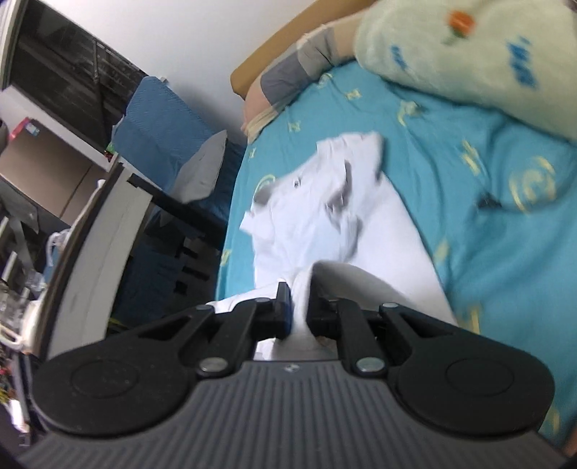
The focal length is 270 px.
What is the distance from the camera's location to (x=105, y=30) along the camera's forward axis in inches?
34.89

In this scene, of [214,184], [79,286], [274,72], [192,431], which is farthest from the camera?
[214,184]

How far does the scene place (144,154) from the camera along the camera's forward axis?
4.616 feet

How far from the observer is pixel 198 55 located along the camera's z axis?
1.09m

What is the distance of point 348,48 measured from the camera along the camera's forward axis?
668mm

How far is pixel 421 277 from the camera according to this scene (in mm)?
264

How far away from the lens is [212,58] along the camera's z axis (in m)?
1.11

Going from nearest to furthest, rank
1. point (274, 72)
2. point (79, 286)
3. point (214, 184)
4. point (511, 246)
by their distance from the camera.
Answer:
point (511, 246) → point (79, 286) → point (274, 72) → point (214, 184)

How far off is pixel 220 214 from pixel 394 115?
87.6cm

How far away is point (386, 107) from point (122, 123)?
1455 millimetres

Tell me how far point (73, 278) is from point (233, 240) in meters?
0.50

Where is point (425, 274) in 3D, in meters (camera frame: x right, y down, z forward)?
(0.146, 0.059, 0.264)

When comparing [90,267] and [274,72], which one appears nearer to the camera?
[90,267]

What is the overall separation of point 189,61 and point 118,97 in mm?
635

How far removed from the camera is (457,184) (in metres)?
0.31

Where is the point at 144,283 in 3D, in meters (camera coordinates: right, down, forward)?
(-0.703, 0.300, 1.102)

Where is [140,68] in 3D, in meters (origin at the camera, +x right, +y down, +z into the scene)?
(-0.837, -0.839, 1.121)

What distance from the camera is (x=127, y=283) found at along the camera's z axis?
3.417ft

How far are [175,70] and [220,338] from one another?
1484 millimetres

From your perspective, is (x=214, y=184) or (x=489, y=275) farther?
(x=214, y=184)

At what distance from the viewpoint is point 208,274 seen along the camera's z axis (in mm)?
1522

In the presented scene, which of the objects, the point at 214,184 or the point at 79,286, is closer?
the point at 79,286

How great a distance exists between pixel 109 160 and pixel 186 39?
1158mm
